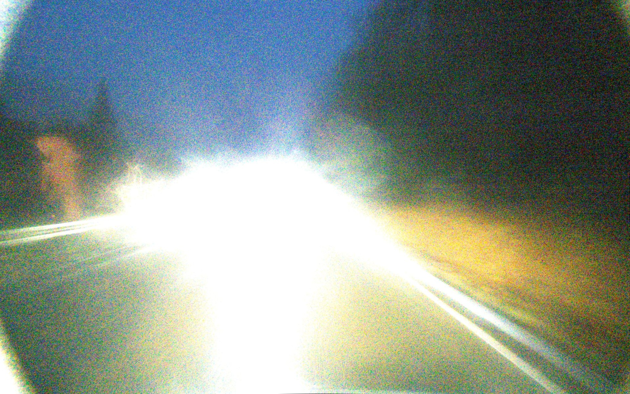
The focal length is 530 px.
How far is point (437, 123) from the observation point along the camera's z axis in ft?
87.6

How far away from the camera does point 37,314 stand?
688 centimetres

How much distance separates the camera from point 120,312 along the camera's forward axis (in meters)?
6.87

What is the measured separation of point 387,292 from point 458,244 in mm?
5396

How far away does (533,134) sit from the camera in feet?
55.5

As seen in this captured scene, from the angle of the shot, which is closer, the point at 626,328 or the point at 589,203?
the point at 626,328

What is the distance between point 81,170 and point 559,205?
5142 cm

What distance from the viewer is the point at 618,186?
11.1 metres

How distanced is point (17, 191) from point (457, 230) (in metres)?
29.4

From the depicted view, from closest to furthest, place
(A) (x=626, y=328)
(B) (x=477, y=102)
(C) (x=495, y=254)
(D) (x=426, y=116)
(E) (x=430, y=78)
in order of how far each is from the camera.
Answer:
1. (A) (x=626, y=328)
2. (C) (x=495, y=254)
3. (B) (x=477, y=102)
4. (E) (x=430, y=78)
5. (D) (x=426, y=116)

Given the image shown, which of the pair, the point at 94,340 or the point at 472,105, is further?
the point at 472,105

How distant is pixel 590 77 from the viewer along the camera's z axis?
14021 millimetres

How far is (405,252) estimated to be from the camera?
13.2 m

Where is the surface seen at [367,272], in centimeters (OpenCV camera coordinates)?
(94, 152, 1070)

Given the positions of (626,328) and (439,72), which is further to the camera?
(439,72)

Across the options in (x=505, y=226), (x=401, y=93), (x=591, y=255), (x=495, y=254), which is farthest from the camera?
(x=401, y=93)

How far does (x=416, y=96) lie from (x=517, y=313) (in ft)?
70.1

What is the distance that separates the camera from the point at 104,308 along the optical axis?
708 cm

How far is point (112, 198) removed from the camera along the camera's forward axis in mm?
52209

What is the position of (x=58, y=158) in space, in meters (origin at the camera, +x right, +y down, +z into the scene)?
(-28.71, -3.66, 58.08)

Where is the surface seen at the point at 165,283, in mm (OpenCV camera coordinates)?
(-2671, 1484, 9167)

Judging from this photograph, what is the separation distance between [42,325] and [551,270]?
721cm

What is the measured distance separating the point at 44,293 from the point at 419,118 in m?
22.6
